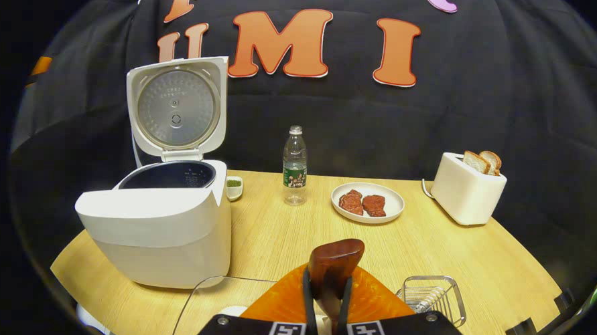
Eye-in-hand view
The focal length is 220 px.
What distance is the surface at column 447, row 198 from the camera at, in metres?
0.483 metres
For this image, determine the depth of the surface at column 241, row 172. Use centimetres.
82.0 centimetres
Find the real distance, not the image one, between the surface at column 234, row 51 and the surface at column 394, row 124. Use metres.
0.652 metres
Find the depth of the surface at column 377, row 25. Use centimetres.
54.5 centimetres
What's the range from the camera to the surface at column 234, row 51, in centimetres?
63.4 centimetres
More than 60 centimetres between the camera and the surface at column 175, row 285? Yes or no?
no
